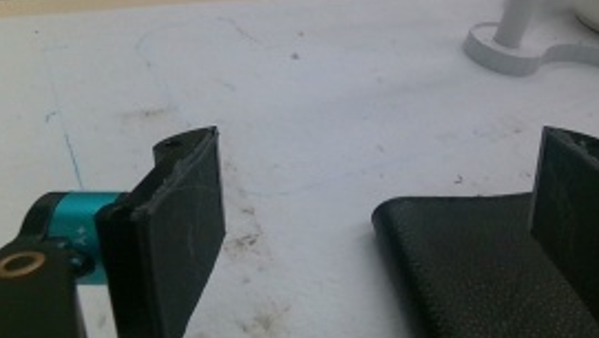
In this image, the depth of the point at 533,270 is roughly 18.1 centimetres.
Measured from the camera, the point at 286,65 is 31.5 centimetres away.
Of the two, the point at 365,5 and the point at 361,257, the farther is the point at 365,5.
